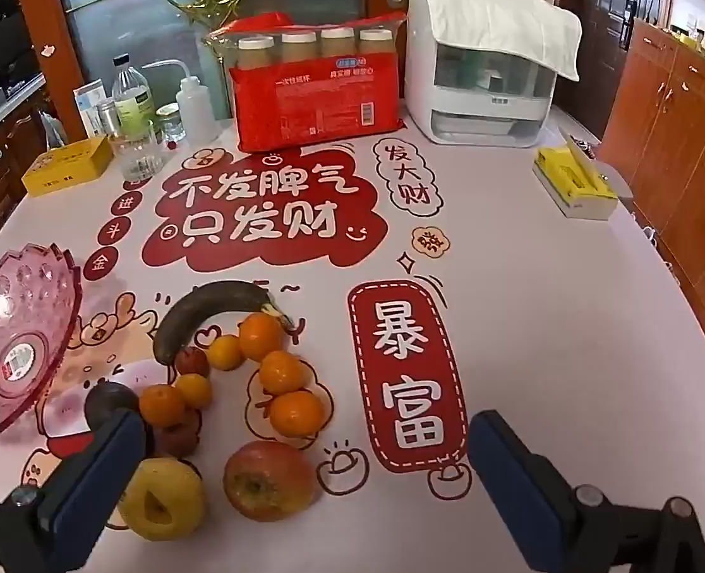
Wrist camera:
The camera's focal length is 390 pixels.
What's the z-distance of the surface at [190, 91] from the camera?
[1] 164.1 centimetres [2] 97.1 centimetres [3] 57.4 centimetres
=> [3]
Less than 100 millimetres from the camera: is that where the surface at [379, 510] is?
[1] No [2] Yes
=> [1]
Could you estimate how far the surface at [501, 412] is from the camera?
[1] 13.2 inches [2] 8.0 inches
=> [1]
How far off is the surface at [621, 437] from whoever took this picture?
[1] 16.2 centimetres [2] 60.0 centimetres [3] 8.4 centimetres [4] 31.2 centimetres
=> [4]
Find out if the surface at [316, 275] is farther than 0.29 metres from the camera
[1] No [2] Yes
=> [2]
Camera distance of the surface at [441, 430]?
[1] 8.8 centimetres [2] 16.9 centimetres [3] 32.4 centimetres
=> [3]
